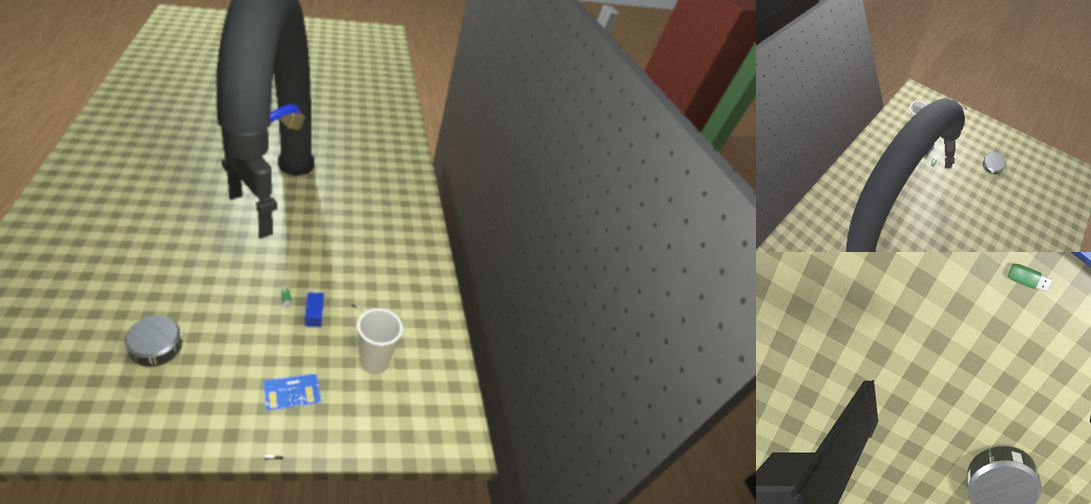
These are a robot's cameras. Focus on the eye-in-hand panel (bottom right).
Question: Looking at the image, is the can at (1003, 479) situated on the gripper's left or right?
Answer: right

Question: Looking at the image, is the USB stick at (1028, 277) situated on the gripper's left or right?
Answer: right

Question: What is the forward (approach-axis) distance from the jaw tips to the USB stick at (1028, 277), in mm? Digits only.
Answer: 167

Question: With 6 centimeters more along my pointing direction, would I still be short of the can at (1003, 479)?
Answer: yep

